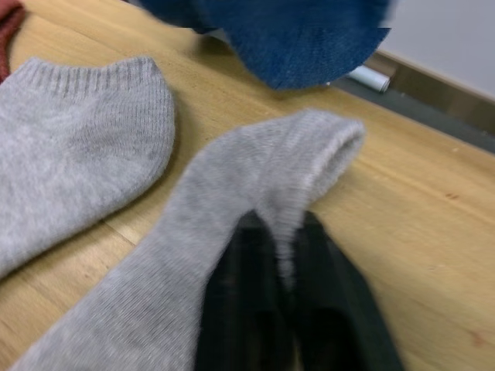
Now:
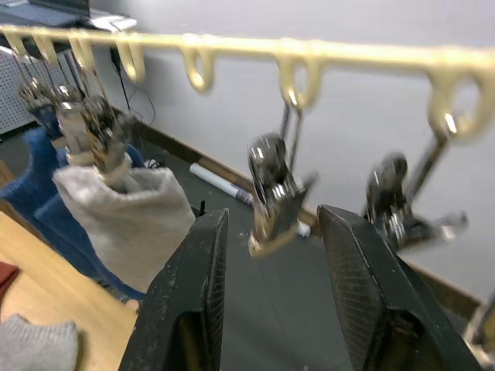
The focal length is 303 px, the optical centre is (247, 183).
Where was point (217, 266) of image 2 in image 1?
on the gripper
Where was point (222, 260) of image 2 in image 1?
on the gripper
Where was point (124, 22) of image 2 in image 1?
out of view
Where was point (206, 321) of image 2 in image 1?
on the gripper
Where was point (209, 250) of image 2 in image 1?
on the gripper
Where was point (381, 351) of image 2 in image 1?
on the gripper
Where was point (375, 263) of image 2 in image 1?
on the gripper
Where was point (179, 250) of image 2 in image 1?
on the gripper
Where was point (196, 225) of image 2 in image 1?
on the gripper
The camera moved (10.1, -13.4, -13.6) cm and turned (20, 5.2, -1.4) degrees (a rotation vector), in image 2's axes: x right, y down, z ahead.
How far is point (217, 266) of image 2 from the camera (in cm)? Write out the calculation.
In image 1: it moves with the camera, so can't triangulate
Depth ≈ 7.2 cm
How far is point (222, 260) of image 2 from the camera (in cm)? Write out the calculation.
In image 1: it moves with the camera, so can't triangulate
Depth ≈ 8.0 cm
